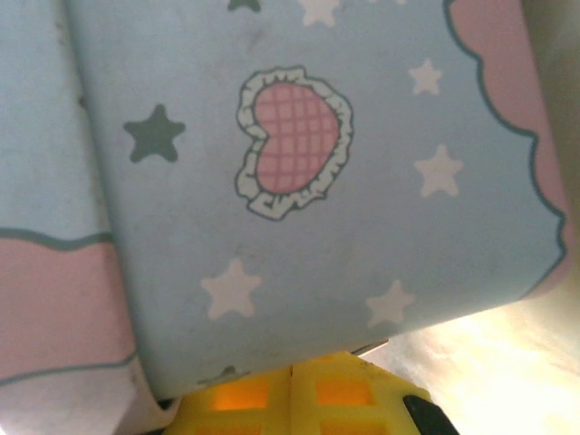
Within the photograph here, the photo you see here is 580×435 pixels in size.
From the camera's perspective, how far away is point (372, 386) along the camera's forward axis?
0.221 ft

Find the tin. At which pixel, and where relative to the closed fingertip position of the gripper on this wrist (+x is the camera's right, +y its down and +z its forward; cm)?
(317, 227), offset (0.3, -3.5, -4.2)

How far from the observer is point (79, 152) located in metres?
0.044

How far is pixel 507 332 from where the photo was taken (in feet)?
0.299

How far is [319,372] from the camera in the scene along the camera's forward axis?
7.2 cm

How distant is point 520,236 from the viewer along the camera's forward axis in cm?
5.4

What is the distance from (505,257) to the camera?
54 mm

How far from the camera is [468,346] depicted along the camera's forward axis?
0.111 metres

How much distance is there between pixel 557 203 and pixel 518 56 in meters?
0.024

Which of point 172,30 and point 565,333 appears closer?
point 172,30

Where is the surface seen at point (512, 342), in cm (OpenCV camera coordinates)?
(5.7, 3.1, 9.1)

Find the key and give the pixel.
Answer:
[373, 346]

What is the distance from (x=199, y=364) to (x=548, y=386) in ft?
0.275

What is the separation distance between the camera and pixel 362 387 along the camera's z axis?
7.0 cm

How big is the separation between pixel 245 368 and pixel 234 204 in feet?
0.080

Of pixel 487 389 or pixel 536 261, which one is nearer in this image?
pixel 536 261

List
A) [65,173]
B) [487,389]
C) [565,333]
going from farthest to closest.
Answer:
[487,389] → [565,333] → [65,173]

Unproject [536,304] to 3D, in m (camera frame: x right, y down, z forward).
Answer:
(0.055, 0.019, 0.079)
